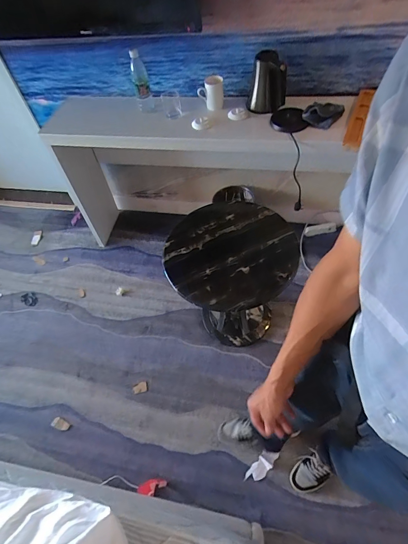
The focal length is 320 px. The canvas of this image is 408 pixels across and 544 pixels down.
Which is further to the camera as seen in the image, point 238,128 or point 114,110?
point 114,110

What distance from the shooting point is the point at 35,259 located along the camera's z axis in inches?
81.82

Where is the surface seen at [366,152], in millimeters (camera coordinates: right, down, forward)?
(156, -115, 310)

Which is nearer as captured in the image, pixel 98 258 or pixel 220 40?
pixel 220 40

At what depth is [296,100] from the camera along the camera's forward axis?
120.8cm

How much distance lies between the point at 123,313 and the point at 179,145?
0.964 meters

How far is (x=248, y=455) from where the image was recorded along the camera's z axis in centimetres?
128.9

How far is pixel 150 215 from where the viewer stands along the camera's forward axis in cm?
219.0

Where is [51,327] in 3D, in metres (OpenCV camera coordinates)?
(-0.856, 0.312, 1.815)

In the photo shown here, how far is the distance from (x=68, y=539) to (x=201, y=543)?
1.009 feet

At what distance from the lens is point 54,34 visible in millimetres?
1203

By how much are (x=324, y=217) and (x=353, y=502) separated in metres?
1.305

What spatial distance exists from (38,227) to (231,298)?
5.735 feet

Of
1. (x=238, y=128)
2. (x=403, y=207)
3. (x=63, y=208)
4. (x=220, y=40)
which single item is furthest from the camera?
(x=63, y=208)

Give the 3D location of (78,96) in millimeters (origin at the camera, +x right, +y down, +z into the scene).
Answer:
(-576, -806, 1480)

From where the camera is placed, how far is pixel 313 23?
1043 mm

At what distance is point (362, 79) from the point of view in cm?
116.0

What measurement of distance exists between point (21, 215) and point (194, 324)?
1.544 meters

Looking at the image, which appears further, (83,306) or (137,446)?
(83,306)

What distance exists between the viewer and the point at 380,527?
3.697ft

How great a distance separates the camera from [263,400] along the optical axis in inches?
24.41

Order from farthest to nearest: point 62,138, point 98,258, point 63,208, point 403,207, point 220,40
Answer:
point 63,208 > point 98,258 > point 62,138 > point 220,40 > point 403,207

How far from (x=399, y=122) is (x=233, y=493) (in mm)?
1388
